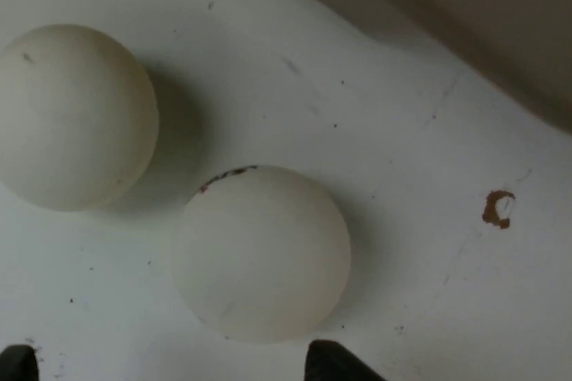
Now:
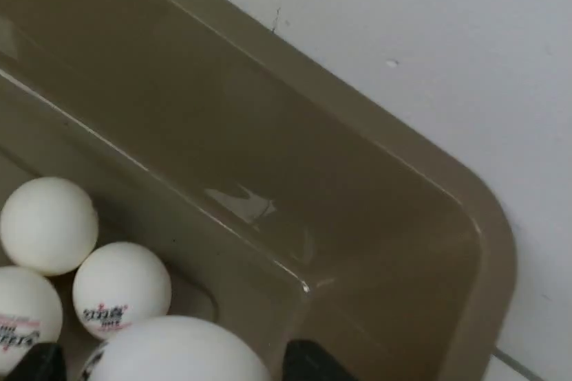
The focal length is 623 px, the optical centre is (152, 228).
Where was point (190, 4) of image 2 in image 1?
out of view
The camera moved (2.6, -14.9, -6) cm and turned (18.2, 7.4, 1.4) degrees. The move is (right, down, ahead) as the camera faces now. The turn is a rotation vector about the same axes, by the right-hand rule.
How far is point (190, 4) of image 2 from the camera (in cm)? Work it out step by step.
Match in image 1: out of view, so can't triangulate
Depth by eye ≈ 18.9 cm
